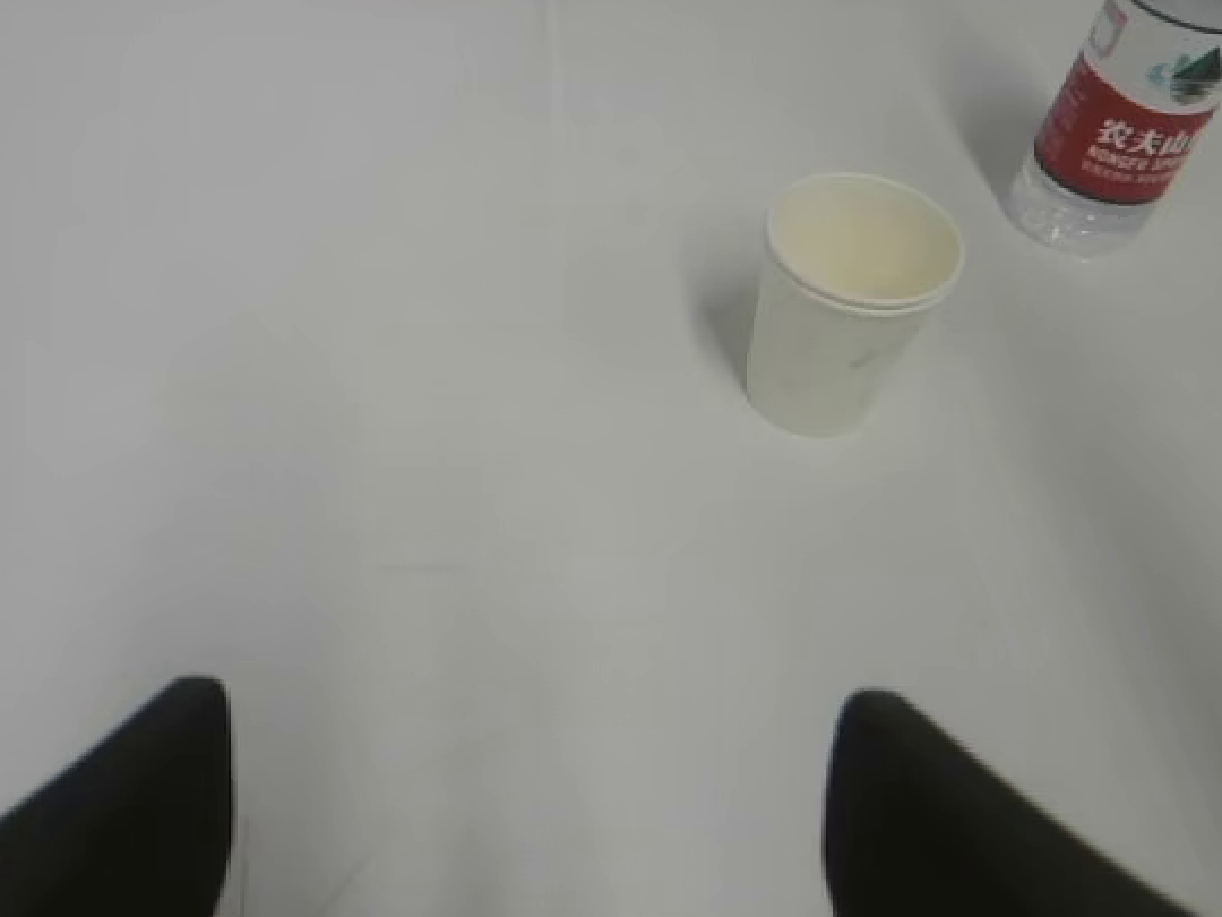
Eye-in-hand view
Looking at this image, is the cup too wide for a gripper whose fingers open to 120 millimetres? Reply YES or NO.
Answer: NO
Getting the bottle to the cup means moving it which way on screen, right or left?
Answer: Left
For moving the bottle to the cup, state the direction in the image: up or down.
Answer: Down
